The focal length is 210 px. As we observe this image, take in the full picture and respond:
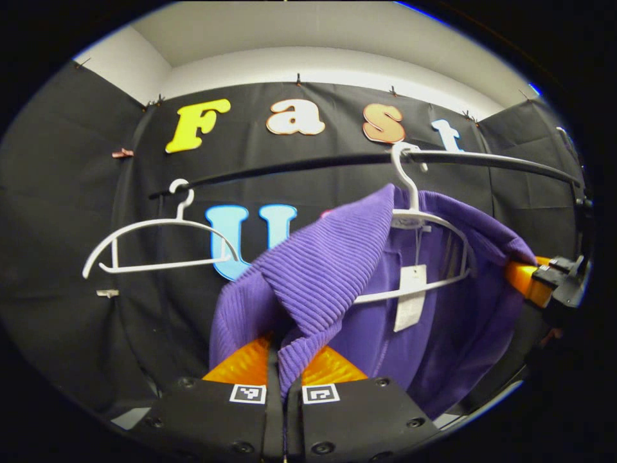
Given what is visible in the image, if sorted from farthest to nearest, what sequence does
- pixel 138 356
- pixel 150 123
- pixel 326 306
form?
pixel 150 123
pixel 138 356
pixel 326 306

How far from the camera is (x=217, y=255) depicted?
2.149 ft

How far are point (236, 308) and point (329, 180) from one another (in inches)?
25.29

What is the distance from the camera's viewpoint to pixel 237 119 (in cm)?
72.2

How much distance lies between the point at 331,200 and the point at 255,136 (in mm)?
417

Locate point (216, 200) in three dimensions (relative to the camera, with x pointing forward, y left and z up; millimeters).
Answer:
(670, 323, 125)

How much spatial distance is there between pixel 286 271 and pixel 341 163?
17.9 cm

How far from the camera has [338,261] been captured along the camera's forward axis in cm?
12.3

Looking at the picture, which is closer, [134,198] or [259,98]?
[134,198]

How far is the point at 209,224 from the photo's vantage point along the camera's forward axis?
663 millimetres

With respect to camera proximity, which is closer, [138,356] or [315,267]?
[315,267]

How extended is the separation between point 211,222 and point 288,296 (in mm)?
650

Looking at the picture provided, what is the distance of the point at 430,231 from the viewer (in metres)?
0.217

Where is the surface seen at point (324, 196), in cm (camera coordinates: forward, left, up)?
(69.3, -5.8, 13.6)

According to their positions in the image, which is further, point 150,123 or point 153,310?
point 150,123

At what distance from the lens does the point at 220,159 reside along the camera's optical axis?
68.8 centimetres

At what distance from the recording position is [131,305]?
22.90 inches

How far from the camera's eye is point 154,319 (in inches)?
23.38

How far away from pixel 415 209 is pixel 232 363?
221 mm

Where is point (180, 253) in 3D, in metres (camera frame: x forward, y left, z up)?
(0.644, 0.464, -0.092)

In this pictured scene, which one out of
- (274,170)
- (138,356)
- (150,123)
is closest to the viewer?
(274,170)

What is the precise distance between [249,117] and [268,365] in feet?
3.052

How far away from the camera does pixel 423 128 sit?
0.762 metres
